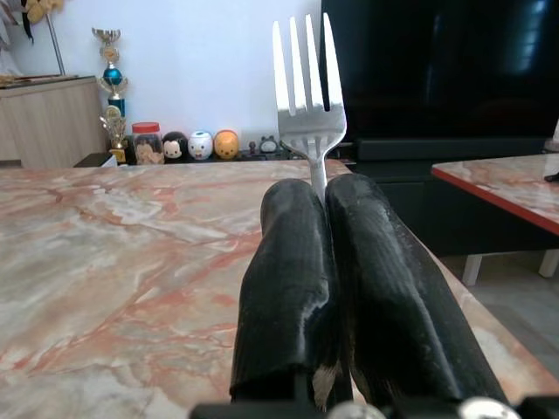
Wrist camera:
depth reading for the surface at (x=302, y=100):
121mm
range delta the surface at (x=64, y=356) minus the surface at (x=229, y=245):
-180mm
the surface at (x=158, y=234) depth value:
511mm
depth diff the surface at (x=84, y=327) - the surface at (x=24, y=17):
-969mm
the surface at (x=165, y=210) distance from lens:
587mm
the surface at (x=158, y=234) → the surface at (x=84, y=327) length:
193mm
